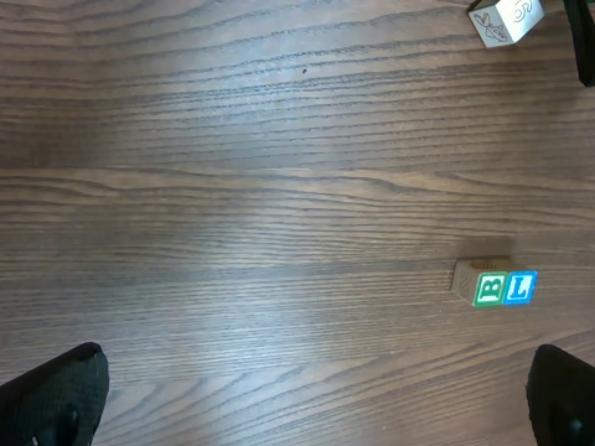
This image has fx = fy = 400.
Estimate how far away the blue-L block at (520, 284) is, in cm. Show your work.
Physical size ≈ 3.0 cm
Endpoints: (516, 304), (524, 270)
Apparent size = √((524 - 516)² + (304 - 270)²) = 35 px
Depth = focal length × physical size / apparent size = 400 × 3.0 / 35 = 34.3 cm
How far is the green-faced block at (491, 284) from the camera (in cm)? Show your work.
Physical size ≈ 3.0 cm
Endpoints: (487, 305), (494, 271)
Apparent size = √((494 - 487)² + (305 - 271)²) = 35 px
Depth = focal length × physical size / apparent size = 400 × 3.0 / 35 = 34.3 cm
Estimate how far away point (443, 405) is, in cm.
39.8
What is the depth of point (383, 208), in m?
0.31
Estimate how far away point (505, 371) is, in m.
0.41
